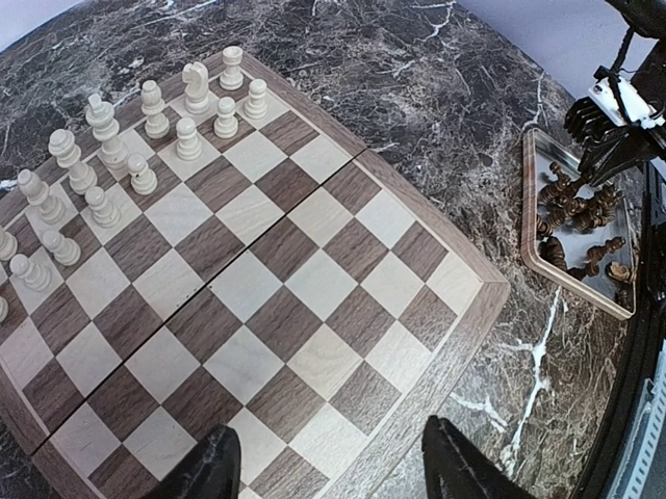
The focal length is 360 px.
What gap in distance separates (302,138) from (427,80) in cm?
18.4

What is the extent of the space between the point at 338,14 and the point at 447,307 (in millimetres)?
335

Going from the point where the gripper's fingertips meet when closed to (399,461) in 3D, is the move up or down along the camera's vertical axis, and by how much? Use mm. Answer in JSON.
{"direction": "down", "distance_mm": 62}

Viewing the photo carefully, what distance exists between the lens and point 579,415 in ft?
0.753

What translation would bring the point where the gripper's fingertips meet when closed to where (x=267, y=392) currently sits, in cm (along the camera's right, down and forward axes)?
(-3.1, 1.8, 7.7)

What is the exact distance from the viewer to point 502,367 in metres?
0.230

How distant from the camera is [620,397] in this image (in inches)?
9.68

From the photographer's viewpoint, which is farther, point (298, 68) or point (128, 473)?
point (298, 68)

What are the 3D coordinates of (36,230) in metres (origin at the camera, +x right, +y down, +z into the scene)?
(-0.174, -0.013, 0.168)

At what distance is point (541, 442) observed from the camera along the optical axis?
215 millimetres

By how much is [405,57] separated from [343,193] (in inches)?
8.53

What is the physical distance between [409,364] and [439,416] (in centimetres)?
5.4

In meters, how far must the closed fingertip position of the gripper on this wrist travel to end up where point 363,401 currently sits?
0.092

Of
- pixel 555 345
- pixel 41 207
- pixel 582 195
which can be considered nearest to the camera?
pixel 41 207

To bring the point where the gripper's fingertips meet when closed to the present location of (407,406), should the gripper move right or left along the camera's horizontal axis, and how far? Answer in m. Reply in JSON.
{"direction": "right", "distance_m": 0.044}

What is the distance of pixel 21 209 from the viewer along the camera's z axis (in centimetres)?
16.9

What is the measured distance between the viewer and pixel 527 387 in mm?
229

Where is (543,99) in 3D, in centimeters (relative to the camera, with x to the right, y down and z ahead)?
(29.1, -20.1, 38.3)

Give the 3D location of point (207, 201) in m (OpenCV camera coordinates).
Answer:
(-0.068, -0.029, 0.200)

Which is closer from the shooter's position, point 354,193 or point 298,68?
point 354,193

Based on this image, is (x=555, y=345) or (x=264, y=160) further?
(x=555, y=345)

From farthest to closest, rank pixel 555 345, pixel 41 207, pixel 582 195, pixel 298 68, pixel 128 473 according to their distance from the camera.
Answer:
pixel 582 195, pixel 298 68, pixel 555 345, pixel 41 207, pixel 128 473

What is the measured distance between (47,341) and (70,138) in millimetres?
109

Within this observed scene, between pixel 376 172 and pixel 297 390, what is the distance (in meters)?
0.146

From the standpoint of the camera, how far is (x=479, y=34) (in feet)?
1.330

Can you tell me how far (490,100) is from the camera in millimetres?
344

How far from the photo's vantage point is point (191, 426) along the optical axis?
0.154 meters
